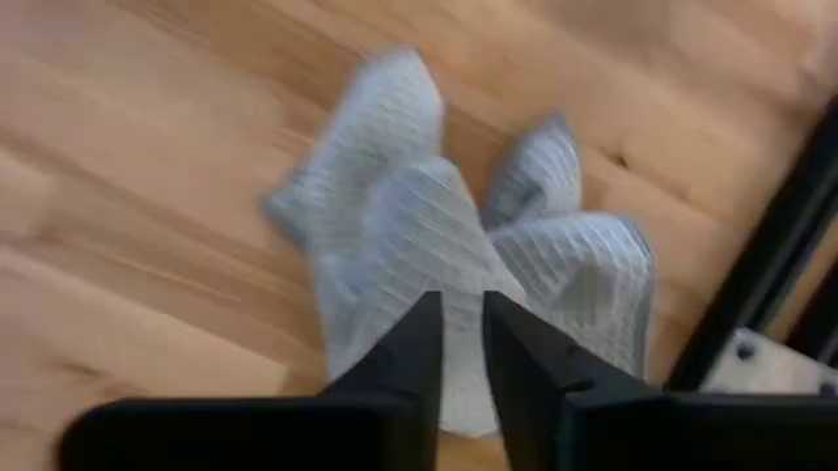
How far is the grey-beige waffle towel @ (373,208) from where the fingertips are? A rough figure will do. 8 centimeters.
